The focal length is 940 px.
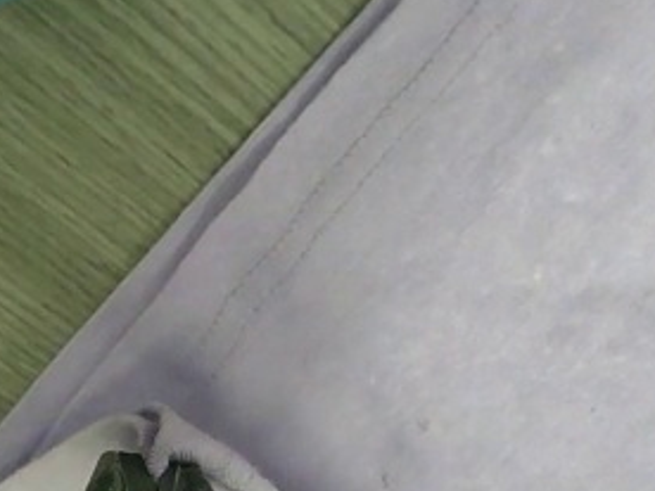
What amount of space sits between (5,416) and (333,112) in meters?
0.089

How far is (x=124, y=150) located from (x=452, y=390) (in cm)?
8.7

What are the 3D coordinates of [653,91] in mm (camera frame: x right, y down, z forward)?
(66, -31, 210)

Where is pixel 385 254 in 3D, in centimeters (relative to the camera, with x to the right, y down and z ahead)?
(1.1, 0.2, 19.7)

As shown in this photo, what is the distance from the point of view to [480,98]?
19.9 cm

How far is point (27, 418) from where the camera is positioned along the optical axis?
0.179 meters

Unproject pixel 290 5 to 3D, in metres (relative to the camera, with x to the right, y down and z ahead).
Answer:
(-0.008, -0.045, 0.185)

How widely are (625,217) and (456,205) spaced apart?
0.039 meters

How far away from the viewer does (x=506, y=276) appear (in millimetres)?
206

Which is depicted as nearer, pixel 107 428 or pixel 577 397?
pixel 107 428

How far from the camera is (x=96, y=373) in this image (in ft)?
0.597

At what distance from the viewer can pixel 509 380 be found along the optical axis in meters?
0.210

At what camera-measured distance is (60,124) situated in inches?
6.84

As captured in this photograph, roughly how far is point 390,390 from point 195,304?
47mm

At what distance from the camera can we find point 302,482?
0.654ft

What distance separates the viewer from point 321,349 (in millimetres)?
196

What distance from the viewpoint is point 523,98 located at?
0.661 ft

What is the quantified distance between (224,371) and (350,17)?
0.073 metres

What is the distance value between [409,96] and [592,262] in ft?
0.182

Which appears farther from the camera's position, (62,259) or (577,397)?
(577,397)

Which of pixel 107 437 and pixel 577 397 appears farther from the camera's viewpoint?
pixel 577 397
